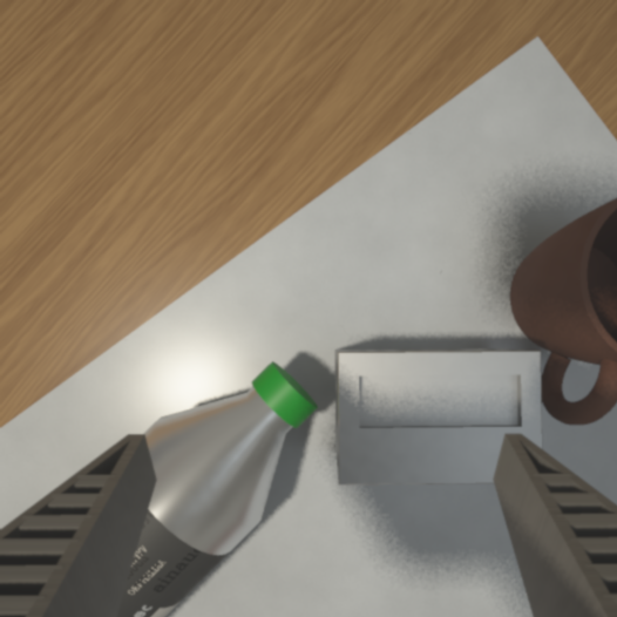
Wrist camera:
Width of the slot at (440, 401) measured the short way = 2.1 cm
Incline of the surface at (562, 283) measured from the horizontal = 89 deg
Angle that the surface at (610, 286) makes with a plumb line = 90 deg
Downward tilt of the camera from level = 86 deg
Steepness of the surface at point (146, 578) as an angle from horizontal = 23 deg
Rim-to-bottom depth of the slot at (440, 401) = 0.4 cm
